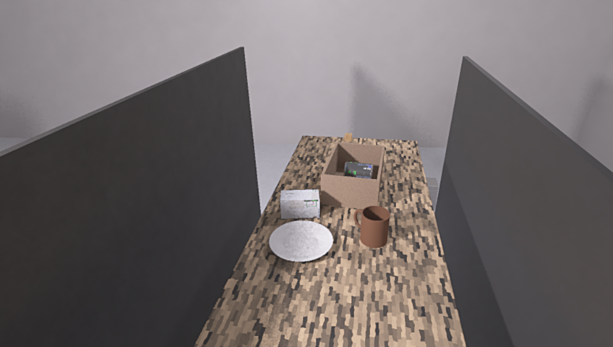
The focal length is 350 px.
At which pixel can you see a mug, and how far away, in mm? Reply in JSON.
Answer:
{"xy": [373, 229], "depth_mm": 1017}

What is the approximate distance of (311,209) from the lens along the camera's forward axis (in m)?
1.176

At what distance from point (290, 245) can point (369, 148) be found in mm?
580

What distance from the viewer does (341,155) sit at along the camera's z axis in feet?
4.852

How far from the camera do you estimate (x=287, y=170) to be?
4.954 feet

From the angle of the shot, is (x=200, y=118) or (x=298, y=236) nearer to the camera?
(x=298, y=236)

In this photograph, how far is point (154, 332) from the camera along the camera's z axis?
1.112 metres

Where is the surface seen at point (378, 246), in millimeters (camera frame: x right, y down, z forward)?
(216, 218, 1044)

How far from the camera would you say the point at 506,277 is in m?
0.934

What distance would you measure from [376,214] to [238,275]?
0.453m

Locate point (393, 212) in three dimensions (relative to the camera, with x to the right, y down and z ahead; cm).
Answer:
(30.2, 13.7, 120.8)

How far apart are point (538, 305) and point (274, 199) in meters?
0.853

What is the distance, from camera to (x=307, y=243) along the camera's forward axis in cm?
106.6

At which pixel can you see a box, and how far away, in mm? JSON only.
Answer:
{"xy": [300, 204], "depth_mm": 1166}

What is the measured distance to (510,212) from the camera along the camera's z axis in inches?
36.76

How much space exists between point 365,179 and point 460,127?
0.614 meters

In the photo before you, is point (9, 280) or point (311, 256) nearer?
point (9, 280)

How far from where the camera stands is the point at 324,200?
1.256 m

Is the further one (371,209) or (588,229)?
(371,209)

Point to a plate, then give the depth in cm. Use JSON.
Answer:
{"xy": [301, 241], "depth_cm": 107.9}

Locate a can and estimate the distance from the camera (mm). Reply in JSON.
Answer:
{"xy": [358, 170], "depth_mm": 1358}
